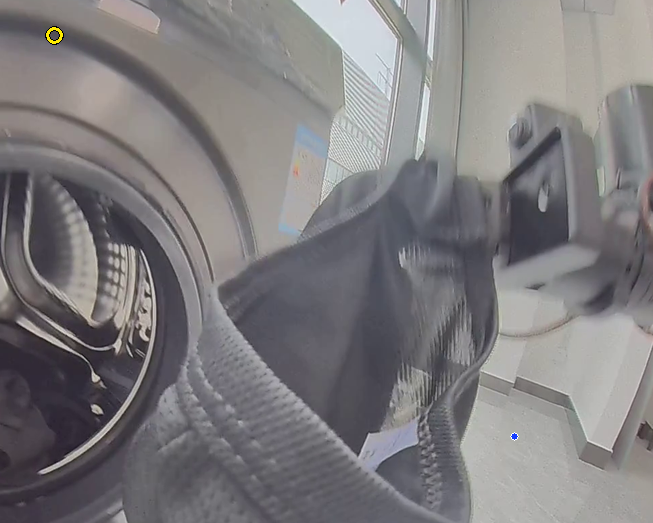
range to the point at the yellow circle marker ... 15.4 centimeters.
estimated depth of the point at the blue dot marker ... 152.8 centimeters.
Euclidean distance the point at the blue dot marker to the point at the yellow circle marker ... 198.1 centimeters.
